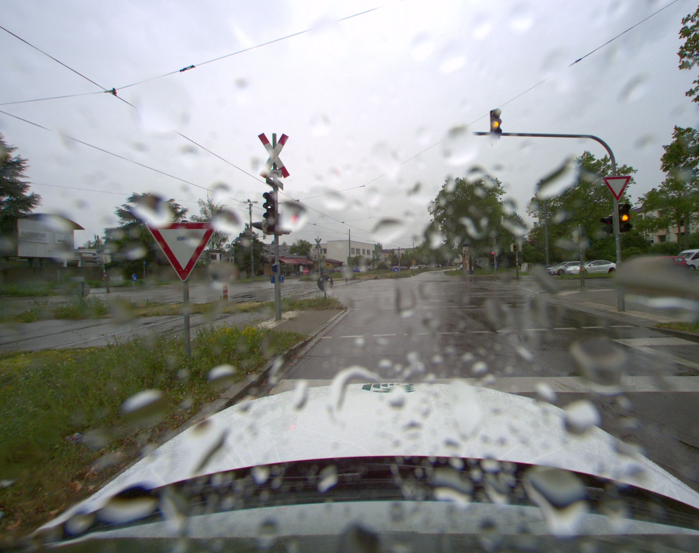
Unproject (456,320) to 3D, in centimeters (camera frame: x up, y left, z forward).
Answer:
(-115, -288, 831)

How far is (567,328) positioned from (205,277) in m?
54.7

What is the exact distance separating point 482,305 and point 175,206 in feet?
250

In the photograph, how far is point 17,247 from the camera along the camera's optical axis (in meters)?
43.8

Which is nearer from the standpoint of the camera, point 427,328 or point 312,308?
point 427,328

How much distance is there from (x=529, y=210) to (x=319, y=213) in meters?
38.3

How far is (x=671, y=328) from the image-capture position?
6089mm

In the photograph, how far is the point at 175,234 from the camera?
426cm

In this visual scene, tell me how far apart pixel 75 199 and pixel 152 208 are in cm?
7762

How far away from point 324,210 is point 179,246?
5569mm

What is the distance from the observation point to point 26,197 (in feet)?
141

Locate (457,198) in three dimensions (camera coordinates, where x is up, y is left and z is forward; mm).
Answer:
(12716, -18063, 50759)

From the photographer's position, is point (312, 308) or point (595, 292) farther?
point (595, 292)

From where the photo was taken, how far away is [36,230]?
4591 cm

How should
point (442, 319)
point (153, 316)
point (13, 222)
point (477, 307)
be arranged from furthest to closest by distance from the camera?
point (13, 222) > point (153, 316) > point (477, 307) > point (442, 319)

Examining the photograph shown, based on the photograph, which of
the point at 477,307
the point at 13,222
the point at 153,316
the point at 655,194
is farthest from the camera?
the point at 13,222

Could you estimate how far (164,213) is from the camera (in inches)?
2881

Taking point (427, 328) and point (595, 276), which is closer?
point (427, 328)

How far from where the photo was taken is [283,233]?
9.27m

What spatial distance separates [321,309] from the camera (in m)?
11.0

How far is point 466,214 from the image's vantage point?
156ft

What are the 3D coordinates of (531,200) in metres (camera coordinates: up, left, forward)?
(9.77, -23.76, 38.63)

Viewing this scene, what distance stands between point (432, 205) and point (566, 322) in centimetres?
4820
